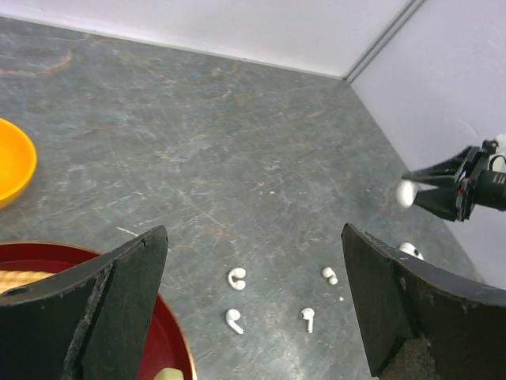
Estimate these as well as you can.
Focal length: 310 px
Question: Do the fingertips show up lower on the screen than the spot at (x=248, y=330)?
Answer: no

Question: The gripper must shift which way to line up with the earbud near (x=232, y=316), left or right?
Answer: left

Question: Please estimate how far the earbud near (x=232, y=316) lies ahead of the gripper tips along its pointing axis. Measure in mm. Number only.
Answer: 41

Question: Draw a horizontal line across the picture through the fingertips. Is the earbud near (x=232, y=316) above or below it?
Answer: below

